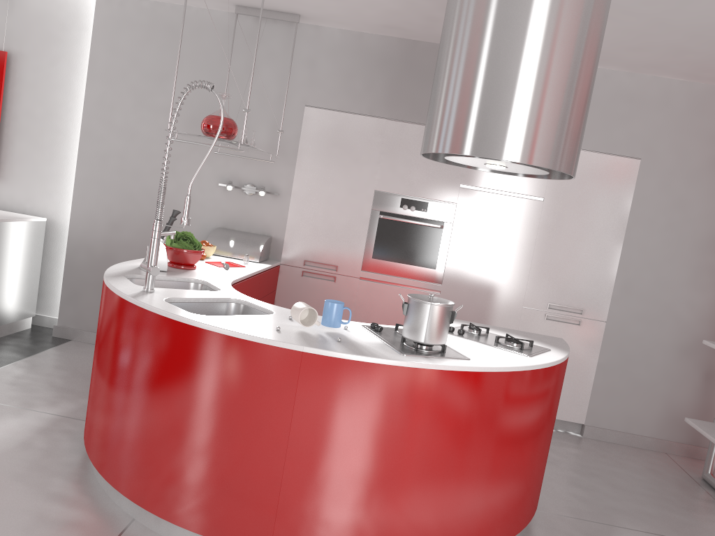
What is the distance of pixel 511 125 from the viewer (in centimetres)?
228

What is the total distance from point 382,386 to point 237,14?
3135mm

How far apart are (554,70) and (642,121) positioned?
2.40 meters

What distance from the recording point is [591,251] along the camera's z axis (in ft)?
14.4

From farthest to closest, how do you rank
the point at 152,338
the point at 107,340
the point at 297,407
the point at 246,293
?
1. the point at 246,293
2. the point at 107,340
3. the point at 152,338
4. the point at 297,407

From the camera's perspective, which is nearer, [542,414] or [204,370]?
[204,370]

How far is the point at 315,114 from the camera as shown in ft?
14.7

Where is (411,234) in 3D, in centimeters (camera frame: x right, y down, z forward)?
(39, -24, 450)

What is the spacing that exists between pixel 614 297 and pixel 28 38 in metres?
4.85

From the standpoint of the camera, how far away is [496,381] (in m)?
2.38

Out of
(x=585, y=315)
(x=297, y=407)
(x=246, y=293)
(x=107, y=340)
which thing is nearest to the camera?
(x=297, y=407)

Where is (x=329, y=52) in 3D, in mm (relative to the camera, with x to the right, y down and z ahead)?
(-202, -1541, 4430)

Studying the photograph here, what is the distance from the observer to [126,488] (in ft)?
8.13

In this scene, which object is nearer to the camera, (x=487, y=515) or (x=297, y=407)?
(x=297, y=407)

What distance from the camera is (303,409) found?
86.5 inches

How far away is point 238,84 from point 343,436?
10.2 feet

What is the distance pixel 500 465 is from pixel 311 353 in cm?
94

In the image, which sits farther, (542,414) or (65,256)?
(65,256)

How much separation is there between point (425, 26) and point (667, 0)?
1506mm

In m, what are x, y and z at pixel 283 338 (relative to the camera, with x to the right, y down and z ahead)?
(-0.27, 0.26, 2.24)

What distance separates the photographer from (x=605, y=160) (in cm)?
434

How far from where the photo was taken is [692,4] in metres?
2.96

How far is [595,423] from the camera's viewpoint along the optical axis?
14.8ft
